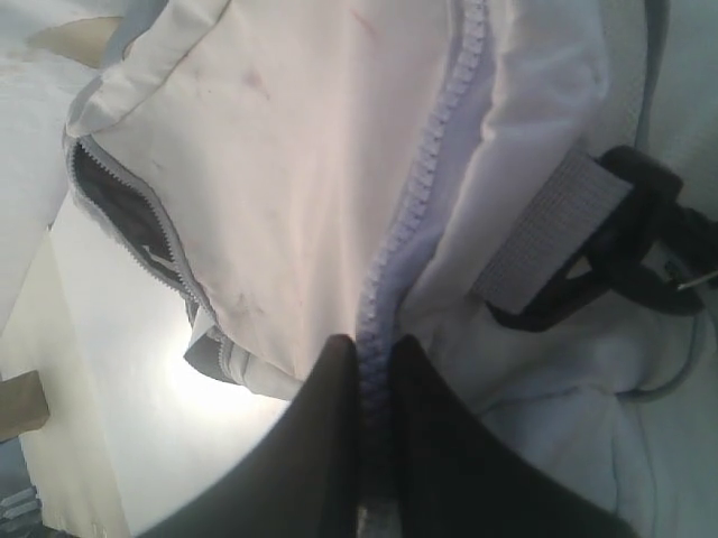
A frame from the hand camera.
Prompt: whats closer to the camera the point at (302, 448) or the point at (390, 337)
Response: point at (302, 448)

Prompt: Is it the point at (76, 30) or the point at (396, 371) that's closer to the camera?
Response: point at (396, 371)

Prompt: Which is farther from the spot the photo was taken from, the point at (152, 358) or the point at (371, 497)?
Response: point at (152, 358)

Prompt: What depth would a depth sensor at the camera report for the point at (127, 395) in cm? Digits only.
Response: 83.9

